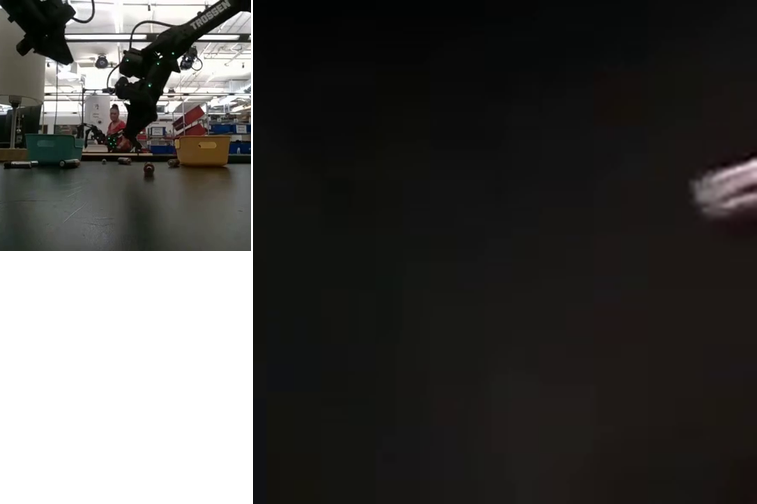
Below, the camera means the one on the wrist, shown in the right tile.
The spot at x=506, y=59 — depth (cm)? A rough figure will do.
The camera is 20 centimeters from the spot at x=506, y=59.
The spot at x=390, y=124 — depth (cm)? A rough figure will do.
The camera is 20 centimeters from the spot at x=390, y=124.
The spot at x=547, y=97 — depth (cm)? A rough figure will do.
The camera is 19 centimeters from the spot at x=547, y=97.
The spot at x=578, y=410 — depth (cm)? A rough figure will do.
The camera is 18 centimeters from the spot at x=578, y=410.
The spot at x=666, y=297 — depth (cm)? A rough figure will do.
The camera is 18 centimeters from the spot at x=666, y=297.
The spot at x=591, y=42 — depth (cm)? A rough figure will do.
The camera is 19 centimeters from the spot at x=591, y=42.
